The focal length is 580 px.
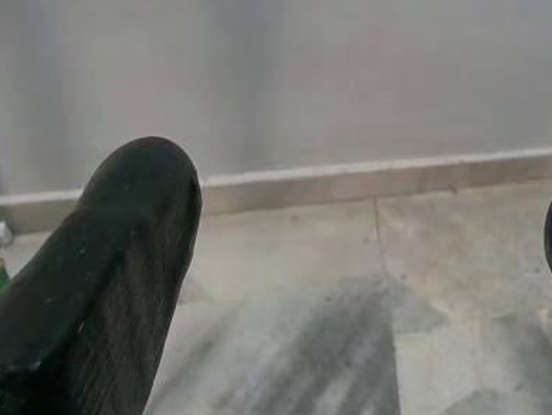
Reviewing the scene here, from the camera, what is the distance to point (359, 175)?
1.074 metres

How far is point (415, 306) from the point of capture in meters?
0.990

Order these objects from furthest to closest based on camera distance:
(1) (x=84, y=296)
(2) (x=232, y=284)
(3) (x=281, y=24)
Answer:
(2) (x=232, y=284), (3) (x=281, y=24), (1) (x=84, y=296)

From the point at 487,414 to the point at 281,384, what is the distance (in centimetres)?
32.1

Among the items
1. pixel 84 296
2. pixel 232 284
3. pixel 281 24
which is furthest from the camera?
pixel 232 284

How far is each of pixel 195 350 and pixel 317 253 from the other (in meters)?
0.265

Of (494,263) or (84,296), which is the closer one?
(84,296)

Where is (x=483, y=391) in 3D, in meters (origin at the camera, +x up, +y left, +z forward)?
(-0.290, -0.328, 0.909)

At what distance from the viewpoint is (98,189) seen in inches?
3.37

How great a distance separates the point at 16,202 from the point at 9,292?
98.3 cm

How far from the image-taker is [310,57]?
0.868 metres

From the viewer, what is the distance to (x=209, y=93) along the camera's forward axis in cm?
88.4

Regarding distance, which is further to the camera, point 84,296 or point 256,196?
point 256,196

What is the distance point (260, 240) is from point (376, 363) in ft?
0.955

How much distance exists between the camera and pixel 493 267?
104.8cm

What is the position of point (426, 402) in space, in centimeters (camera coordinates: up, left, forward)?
(-29.9, -23.2, 89.4)

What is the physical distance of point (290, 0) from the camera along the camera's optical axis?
2.602 feet

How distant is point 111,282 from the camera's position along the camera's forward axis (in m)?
0.067

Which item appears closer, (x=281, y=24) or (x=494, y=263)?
(x=281, y=24)

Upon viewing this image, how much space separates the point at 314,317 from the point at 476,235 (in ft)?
1.205

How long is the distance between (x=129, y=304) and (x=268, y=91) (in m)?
0.853

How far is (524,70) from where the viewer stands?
38.04 inches

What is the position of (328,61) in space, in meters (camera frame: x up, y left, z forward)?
(0.226, -0.081, 0.880)
